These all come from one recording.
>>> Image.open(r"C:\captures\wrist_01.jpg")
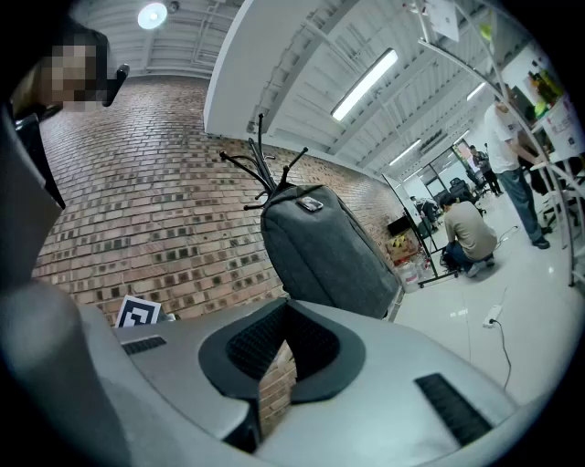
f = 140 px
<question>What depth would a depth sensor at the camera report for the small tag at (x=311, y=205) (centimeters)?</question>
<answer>34.7 centimetres</answer>
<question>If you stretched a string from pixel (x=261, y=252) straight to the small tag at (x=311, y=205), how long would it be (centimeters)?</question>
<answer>57.0 centimetres</answer>
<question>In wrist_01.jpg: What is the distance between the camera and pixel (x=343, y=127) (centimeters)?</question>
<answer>198.6 centimetres</answer>
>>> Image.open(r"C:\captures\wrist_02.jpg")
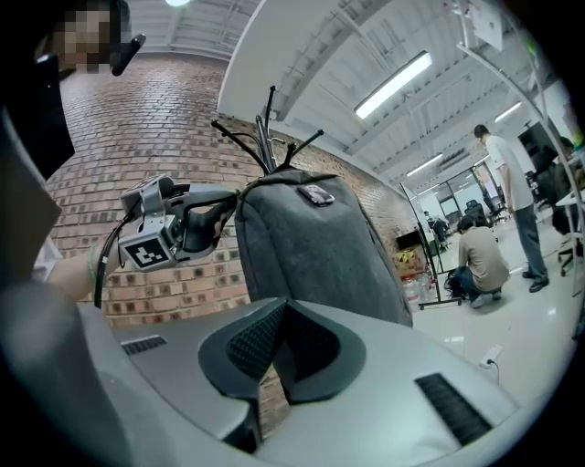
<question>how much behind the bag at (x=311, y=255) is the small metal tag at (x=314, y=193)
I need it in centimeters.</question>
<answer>7.0 centimetres</answer>
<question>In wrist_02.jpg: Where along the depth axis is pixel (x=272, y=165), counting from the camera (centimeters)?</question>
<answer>40.1 centimetres</answer>
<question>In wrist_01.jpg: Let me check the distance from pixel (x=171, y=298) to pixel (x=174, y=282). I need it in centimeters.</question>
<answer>7.5 centimetres</answer>
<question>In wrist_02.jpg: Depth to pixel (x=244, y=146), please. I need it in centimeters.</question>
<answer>35.0 centimetres</answer>
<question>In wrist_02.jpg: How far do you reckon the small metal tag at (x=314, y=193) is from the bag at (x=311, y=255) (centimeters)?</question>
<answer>12.0 centimetres</answer>
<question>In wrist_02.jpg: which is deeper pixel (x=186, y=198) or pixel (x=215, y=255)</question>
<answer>pixel (x=215, y=255)</answer>
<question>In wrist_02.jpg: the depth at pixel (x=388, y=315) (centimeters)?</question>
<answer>16.2 centimetres</answer>
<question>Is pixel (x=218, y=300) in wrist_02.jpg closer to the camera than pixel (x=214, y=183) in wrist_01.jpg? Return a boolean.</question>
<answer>true</answer>
